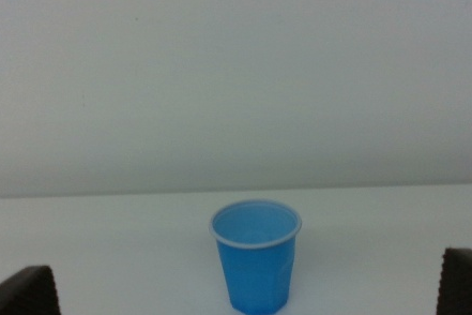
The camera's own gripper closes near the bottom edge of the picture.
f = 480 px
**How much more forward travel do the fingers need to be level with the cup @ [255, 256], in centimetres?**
20.3 cm

